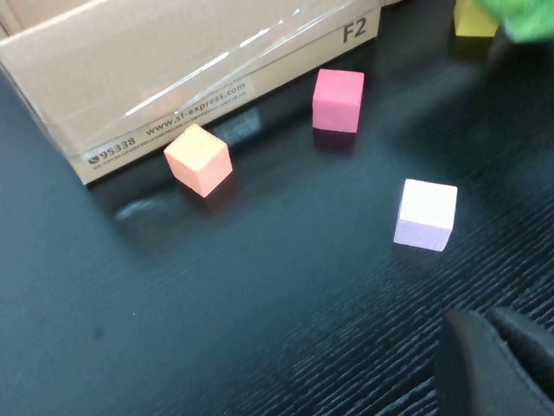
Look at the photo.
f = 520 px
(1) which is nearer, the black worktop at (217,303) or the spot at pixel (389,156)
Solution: the black worktop at (217,303)
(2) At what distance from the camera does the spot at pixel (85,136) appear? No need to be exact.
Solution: 0.40 metres
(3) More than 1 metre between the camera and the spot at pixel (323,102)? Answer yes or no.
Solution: no
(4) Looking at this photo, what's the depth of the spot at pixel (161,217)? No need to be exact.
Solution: 0.43 metres
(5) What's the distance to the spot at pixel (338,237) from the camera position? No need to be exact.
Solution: 0.40 metres
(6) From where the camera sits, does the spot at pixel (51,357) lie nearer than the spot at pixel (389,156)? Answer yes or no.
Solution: yes
